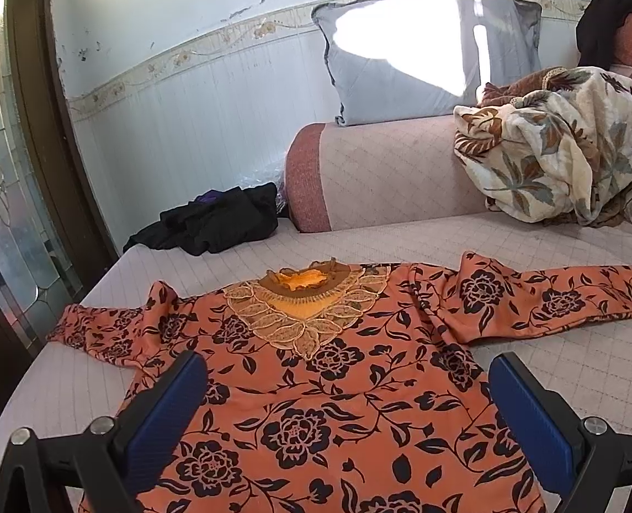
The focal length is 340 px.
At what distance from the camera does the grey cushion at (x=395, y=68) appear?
768 mm.
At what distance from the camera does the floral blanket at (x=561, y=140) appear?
487 mm.
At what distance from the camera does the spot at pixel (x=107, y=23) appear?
856 mm.
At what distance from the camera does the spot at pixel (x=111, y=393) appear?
417 mm.
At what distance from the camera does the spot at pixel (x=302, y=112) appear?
978 mm.
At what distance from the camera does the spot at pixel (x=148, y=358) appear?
446 mm.
